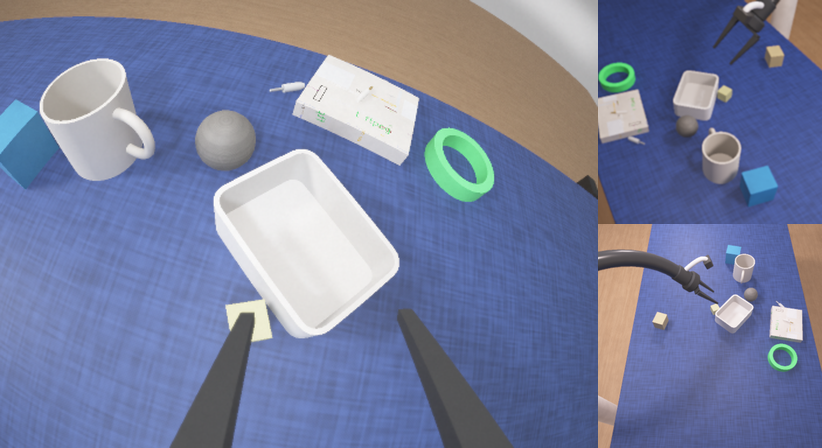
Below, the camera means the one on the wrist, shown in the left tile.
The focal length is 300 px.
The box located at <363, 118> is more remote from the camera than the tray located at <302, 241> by 6 cm.
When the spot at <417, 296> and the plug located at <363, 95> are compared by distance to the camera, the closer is the spot at <417, 296>.
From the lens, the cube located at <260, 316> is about 21 cm away.
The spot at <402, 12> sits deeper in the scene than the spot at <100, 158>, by 176 cm.
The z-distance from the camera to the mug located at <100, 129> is 21 cm.
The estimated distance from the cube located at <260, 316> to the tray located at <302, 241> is 8 cm.
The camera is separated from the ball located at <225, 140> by 24 cm.
